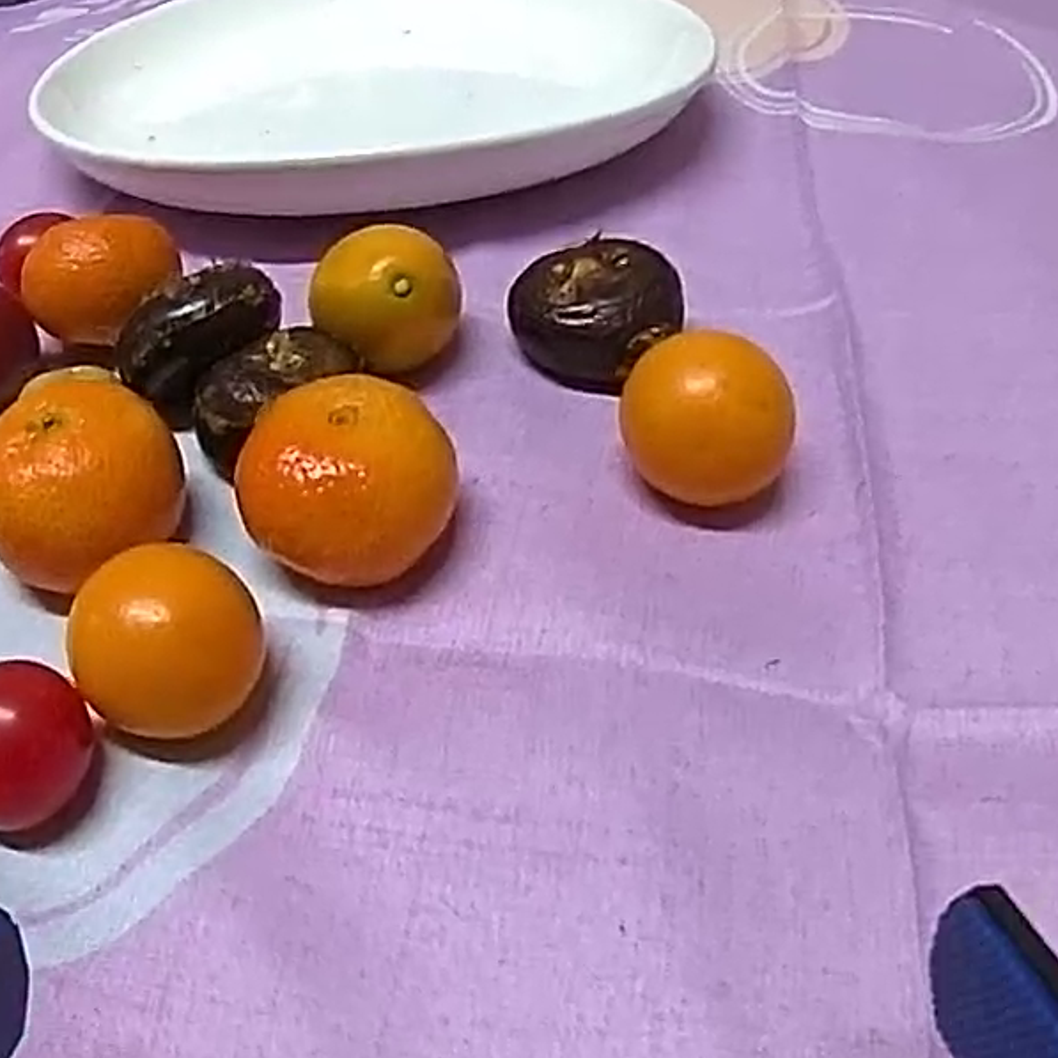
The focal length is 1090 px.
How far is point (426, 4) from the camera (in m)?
0.452
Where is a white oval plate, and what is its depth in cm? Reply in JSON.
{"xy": [355, 84], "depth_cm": 41.0}
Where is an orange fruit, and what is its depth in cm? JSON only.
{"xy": [344, 484], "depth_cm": 20.3}
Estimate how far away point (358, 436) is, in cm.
20.5
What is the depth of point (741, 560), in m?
0.221
